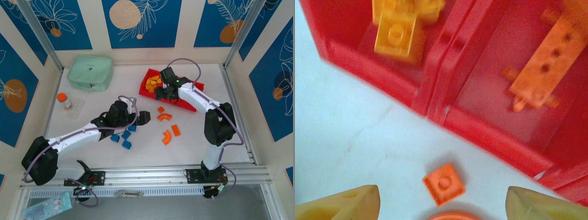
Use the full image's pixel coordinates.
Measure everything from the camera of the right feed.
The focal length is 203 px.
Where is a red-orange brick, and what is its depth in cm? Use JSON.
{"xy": [542, 66], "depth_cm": 17.5}
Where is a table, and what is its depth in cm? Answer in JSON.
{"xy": [338, 128], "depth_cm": 22.4}
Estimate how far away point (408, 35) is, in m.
0.171
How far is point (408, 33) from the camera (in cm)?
17.1
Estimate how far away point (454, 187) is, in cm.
19.6
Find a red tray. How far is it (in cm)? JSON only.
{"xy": [493, 138], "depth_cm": 15.9}
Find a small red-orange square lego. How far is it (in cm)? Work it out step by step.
Location: (444, 184)
Edge pixels: (436, 169), (453, 198)
Size in the image = √((453 - 436)² + (198 - 169)²) = 34 px
True size ≈ 3.2 cm
Distance from the camera = focal length × true size / size in the image = 203 × 3.2 / 34 = 19.1 cm
